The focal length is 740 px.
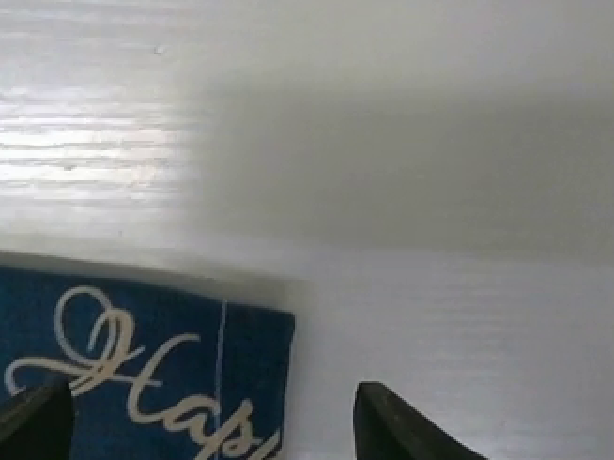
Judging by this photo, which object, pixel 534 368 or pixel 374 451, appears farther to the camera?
pixel 534 368

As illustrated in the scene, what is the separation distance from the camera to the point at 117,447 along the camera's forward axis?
0.19 metres

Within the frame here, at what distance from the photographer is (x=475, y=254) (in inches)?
7.26

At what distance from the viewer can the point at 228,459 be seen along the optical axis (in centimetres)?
19.1

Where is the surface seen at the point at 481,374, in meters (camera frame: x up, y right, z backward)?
(-0.037, 0.044, -0.191)

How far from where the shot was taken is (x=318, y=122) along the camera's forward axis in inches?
7.02

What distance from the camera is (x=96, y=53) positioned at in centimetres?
17.5

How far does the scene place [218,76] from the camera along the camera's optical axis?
17.6 centimetres

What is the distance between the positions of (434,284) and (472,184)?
2.6 centimetres

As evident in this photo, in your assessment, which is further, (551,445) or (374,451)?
(551,445)

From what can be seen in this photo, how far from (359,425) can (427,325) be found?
61 millimetres

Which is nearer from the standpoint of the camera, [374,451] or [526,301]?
[374,451]

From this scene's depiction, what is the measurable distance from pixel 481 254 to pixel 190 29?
0.09 metres

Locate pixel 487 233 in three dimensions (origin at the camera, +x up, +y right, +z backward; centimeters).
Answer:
(-0.1, 4.3, -18.3)

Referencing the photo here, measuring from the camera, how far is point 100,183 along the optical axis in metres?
0.18

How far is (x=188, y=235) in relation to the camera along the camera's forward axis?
184mm

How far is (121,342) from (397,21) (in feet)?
0.34

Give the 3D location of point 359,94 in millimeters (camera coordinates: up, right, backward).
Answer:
(31, 12, -177)

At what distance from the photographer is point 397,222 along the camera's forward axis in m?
0.18

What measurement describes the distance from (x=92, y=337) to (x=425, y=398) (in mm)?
88

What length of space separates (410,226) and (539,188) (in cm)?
3.1
